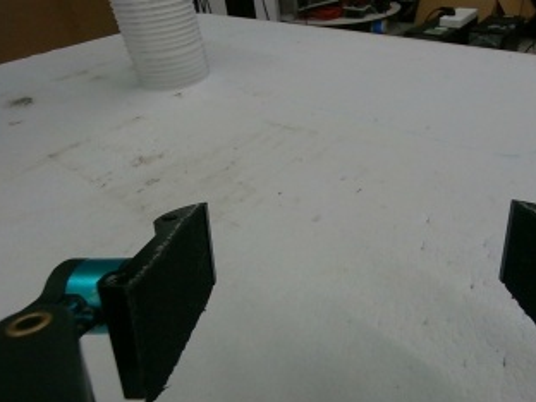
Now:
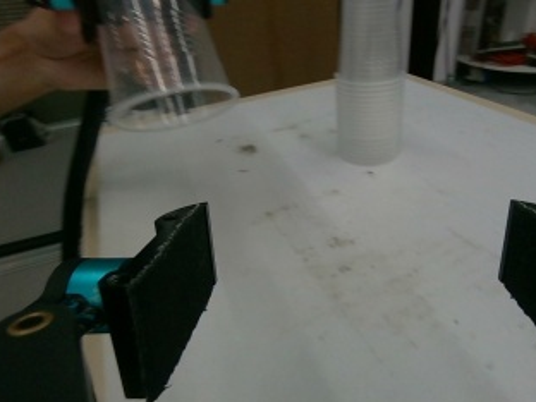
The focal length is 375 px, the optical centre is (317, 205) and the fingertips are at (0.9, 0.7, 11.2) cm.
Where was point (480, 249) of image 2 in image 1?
[299, 130]
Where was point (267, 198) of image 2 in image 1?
[49, 141]
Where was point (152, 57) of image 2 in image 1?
out of view
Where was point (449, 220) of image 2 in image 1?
[266, 115]
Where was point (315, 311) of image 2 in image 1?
[117, 229]
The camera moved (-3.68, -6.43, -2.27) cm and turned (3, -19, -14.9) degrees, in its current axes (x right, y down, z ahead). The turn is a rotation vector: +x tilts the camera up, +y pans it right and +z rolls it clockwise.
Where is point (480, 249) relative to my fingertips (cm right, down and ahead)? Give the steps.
Match in image 1: (299, 130)
Lens distortion: small
Corrected for the turn = (299, 130) rotated by (-3, 19, 14.9) degrees = (443, 162)
Parallax in y = 162 - 249 = -87 px
Pixels from centre = 162 - 205 = -43 px
Depth = (focal length × move down - pixels from centre × move ahead) / parallax = (375 × (-6.43) - (-43) × (-2.27)) / (-87) = (-2411.25 - 97.61) / (-87) = -2508.86 / (-87) = 28.8 cm
Right of the camera = (x - centre x) × depth / focal length = (480 - 317) × 28.8 / 375 = 12.5 cm
Down from the camera = (y - centre y) × depth / focal length = (249 - 205) × 28.8 / 375 = 3.4 cm
Offset = (right, down, depth) - fingertips = (12.5, 3.4, 28.8) - (0.9, 0.7, 11.2) = (11.6, 2.7, 17.6) cm
Between the fingers? no
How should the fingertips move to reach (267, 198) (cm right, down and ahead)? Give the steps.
Match in image 1: (49, 141)
Lens distortion: small
Corrected for the turn = (49, 141) rotated by (-3, 19, 14.9) degrees = (224, 127)
Parallax in y = 127 - 198 = -71 px
Pixels from centre = 127 - 205 = -78 px
Depth = (focal length × move down - pixels from centre × move ahead) / parallax = (375 × (-6.43) - (-78) × (-2.27)) / (-71) = (-2411.25 - 177.06) / (-71) = -2588.31 / (-71) = 36.5 cm
Right of the camera = (x - centre x) × depth / focal length = (267 - 317) × 36.5 / 375 = -4.9 cm
Down from the camera = (y - centre y) × depth / focal length = (198 - 205) × 36.5 / 375 = -0.7 cm
Offset = (right, down, depth) - fingertips = (-4.9, -0.7, 36.5) - (0.9, 0.7, 11.2) = (-5.8, -1.4, 25.3) cm
Between the fingers? no
